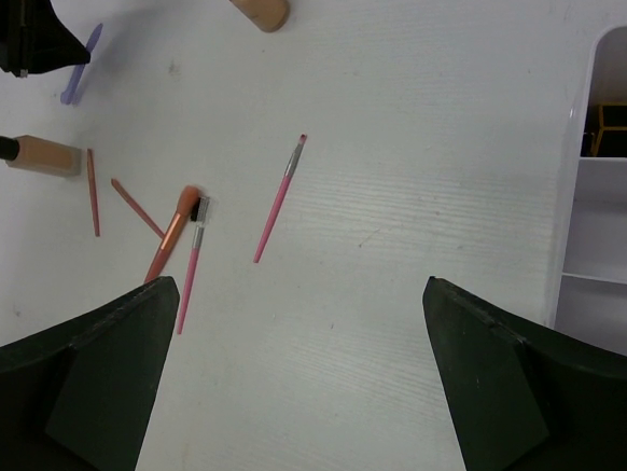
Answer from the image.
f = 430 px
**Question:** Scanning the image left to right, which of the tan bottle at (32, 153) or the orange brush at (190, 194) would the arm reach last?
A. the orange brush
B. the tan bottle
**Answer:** A. the orange brush

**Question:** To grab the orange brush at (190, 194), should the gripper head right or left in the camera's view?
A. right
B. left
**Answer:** B. left

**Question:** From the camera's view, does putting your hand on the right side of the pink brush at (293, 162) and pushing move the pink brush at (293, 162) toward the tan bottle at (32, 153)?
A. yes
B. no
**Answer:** A. yes

